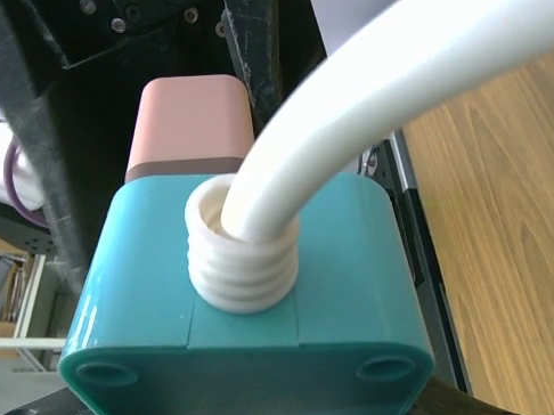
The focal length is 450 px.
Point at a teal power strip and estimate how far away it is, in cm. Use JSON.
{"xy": [261, 414], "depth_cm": 7.2}
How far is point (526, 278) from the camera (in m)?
0.297
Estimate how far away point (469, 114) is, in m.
0.370
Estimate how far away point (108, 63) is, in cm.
15.4
